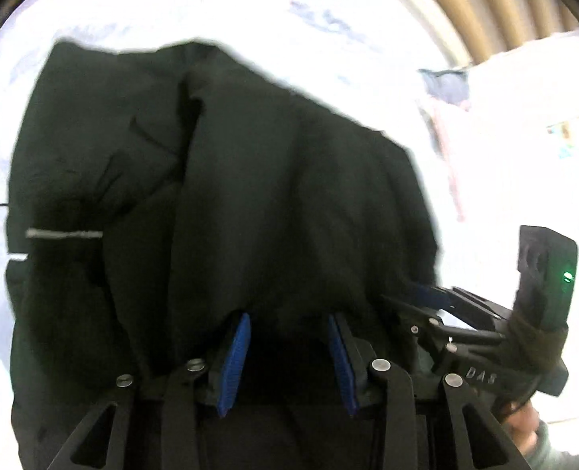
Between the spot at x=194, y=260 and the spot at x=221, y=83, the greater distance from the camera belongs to the spot at x=221, y=83.
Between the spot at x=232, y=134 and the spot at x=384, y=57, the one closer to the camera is the spot at x=232, y=134.
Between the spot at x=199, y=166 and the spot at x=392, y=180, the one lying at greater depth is the spot at x=392, y=180.
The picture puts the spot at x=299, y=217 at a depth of 16.1 centimeters.
